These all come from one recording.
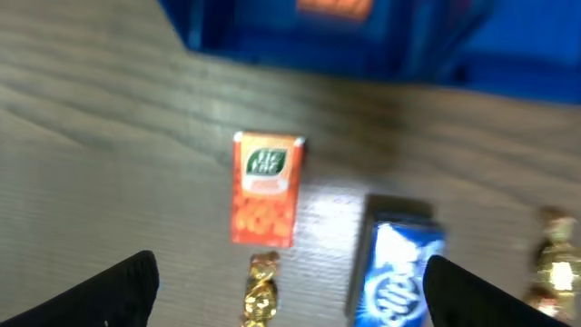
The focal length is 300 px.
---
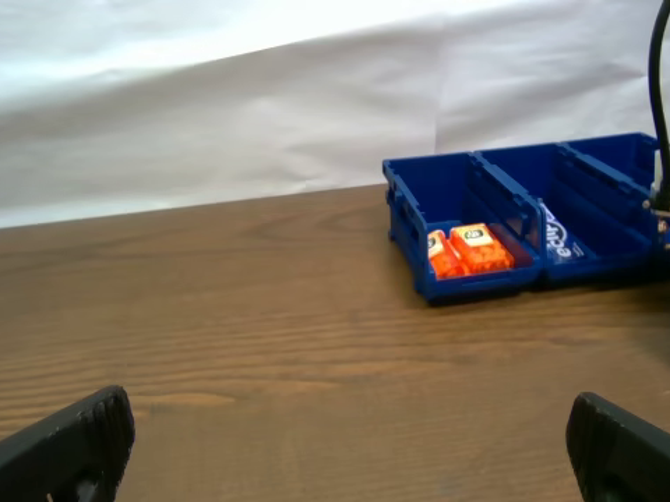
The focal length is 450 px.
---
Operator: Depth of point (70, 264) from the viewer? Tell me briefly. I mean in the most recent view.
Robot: Estimated at 50.8 cm.
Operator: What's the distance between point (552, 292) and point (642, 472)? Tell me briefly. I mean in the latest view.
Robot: Estimated: 36.5 cm.
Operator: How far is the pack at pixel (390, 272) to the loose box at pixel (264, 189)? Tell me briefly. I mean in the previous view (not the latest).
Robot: Best guess: 8.2 cm.
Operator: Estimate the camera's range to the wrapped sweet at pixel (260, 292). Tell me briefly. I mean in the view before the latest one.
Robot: Maybe 18.6 cm.
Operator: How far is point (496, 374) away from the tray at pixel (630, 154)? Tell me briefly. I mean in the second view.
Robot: Approximately 34.0 cm.
